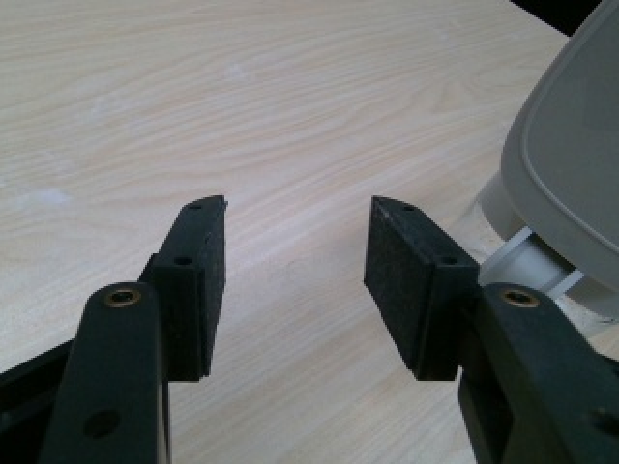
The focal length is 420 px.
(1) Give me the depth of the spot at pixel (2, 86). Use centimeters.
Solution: ~24.8 cm
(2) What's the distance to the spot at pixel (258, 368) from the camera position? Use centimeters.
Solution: ~18.7 cm
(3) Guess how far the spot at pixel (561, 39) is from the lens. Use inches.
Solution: ~20.3 in
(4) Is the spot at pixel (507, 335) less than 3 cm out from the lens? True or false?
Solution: false
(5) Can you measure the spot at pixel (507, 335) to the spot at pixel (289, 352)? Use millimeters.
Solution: ~140 mm
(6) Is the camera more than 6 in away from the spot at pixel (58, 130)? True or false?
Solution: true
